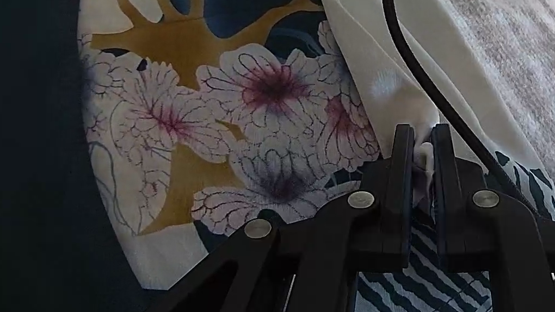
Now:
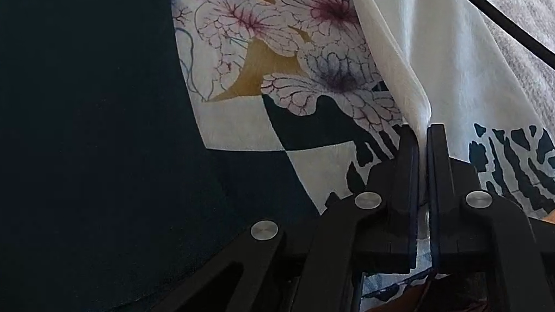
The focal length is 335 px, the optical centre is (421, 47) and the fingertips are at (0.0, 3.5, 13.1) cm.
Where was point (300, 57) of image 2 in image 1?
[233, 162]
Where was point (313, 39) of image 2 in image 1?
[246, 135]
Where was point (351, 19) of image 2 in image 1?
[294, 93]
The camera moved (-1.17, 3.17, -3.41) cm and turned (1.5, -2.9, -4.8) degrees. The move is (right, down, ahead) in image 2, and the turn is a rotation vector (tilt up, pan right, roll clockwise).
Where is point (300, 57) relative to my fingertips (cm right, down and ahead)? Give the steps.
In image 1: (233, 162)
Lens distortion: too large to triangulate
Depth ≈ 13.1 cm
Right of the camera ≈ -5.0 cm
Down from the camera ≈ 0.4 cm
From the fingertips = (right, down, depth) − fingertips = (-5.0, 0.4, 13.1) − (0.0, 3.5, 13.1) = (-5.0, -3.1, 0.0) cm
Between the fingers? no
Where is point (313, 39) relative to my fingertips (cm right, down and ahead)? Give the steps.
In image 1: (246, 135)
Lens distortion: too large to triangulate
Depth ≈ 13.9 cm
Right of the camera ≈ -4.7 cm
Down from the camera ≈ -0.3 cm
From the fingertips = (right, down, depth) − fingertips = (-4.7, -0.3, 13.9) − (0.0, 3.5, 13.1) = (-4.7, -3.8, 0.8) cm
Between the fingers? no
